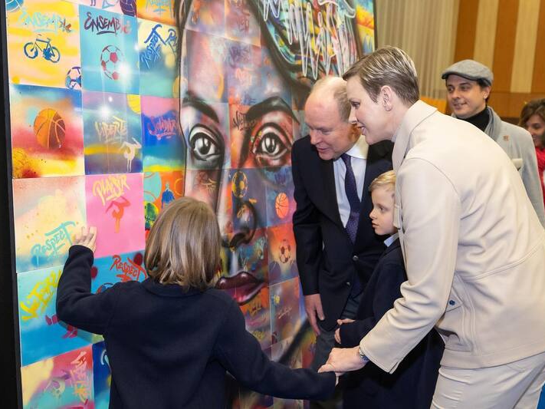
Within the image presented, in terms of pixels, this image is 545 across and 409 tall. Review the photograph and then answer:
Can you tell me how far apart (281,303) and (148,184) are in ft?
3.67

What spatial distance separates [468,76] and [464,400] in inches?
91.0

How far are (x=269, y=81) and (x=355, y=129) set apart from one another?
0.53m

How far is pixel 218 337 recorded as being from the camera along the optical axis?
1579 millimetres

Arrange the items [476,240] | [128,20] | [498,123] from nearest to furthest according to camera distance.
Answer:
1. [476,240]
2. [128,20]
3. [498,123]

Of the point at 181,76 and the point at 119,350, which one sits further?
the point at 181,76

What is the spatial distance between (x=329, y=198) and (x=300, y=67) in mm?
780

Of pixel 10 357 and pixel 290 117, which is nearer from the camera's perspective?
pixel 10 357

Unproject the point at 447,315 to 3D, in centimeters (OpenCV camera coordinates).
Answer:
(51, 32, 165)

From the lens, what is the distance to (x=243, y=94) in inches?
99.3

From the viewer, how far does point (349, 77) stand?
5.85 ft

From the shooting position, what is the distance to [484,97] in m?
3.49

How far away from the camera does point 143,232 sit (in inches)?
81.6

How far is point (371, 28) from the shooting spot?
3.44 m

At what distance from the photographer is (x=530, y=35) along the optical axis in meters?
7.37

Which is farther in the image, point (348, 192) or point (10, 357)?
point (348, 192)

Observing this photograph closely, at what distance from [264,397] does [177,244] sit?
5.17 ft

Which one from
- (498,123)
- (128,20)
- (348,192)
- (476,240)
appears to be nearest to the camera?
(476,240)

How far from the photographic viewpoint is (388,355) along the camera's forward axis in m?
1.63

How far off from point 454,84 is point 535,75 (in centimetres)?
467

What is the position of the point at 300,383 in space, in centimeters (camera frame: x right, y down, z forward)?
(9, 54, 170)

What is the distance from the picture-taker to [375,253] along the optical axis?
2446mm

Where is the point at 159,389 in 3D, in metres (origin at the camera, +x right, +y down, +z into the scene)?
(-0.31, 0.51, 1.57)
